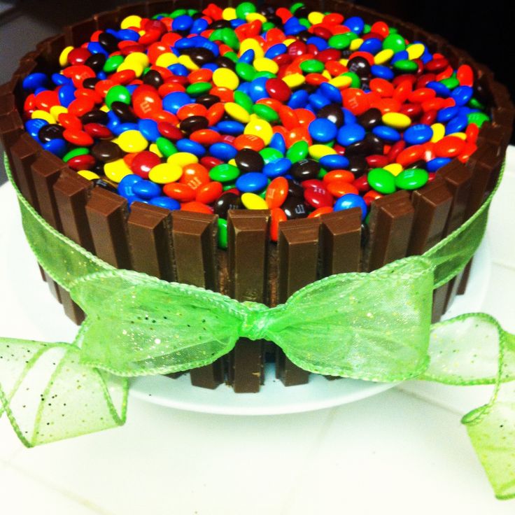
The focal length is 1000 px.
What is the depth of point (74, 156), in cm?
44.9
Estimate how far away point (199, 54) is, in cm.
50.6
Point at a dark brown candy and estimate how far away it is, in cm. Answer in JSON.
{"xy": [106, 151], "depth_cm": 44.7}
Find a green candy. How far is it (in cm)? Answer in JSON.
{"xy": [224, 173], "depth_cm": 43.2}
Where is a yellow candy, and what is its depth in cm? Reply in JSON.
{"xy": [165, 173], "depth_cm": 43.1}
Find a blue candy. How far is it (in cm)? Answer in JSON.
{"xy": [252, 182], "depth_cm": 42.8}
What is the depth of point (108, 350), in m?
0.425
